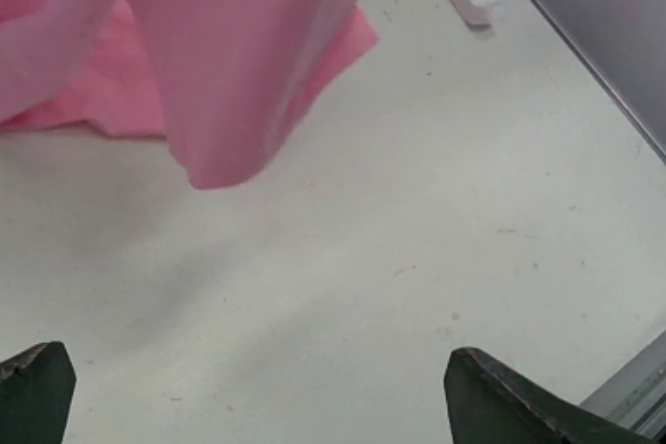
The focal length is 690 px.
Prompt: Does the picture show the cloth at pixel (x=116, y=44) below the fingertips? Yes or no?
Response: no

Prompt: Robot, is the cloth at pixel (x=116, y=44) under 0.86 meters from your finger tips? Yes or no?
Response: yes

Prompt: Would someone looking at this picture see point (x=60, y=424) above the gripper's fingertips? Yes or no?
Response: no

